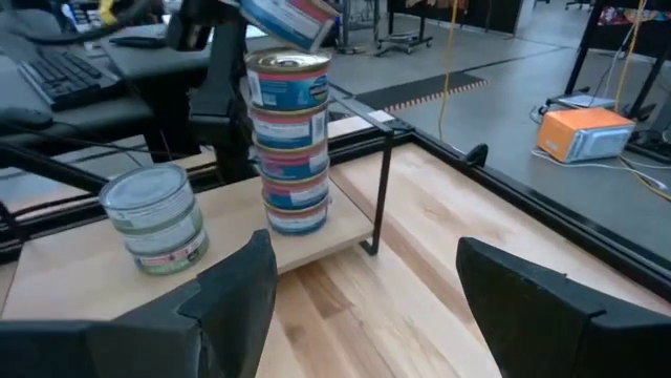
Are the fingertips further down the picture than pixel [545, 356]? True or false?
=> false
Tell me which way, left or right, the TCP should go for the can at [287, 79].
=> left
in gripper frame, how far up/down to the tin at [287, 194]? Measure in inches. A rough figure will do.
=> down 3
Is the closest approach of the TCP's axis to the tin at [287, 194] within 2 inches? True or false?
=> false
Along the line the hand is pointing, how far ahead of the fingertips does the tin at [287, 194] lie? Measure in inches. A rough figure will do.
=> 11
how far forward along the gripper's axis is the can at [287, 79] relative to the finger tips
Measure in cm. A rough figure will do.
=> 24
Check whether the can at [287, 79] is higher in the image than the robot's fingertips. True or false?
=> true
